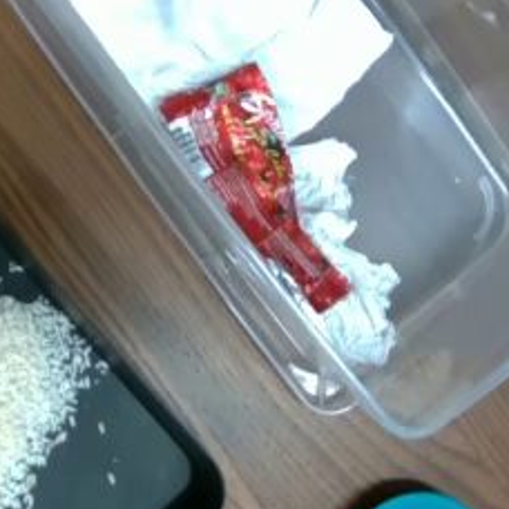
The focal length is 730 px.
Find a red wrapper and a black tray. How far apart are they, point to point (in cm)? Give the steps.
Red wrapper: pixel (260, 179), depth ≈ 37.5 cm
Black tray: pixel (150, 505), depth ≈ 40.4 cm
Offset in the image plane ≈ 18.7 cm
Depth offset = 40.4 - 37.5 = 2.9 cm
Total distance = √(offset in the image plane² + depth offset²) = √(18.7² + 2.9²) = 18.9 cm
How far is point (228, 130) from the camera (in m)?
0.38
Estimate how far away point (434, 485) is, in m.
0.43
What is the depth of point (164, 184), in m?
0.41
